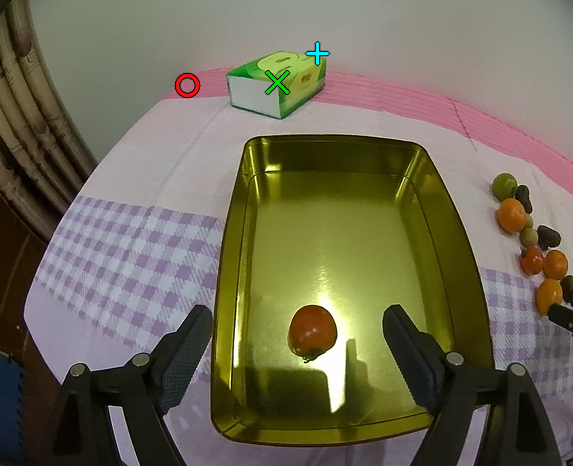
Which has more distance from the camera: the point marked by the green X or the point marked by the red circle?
point marked by the red circle

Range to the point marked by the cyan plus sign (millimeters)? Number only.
400

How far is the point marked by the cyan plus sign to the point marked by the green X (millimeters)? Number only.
221

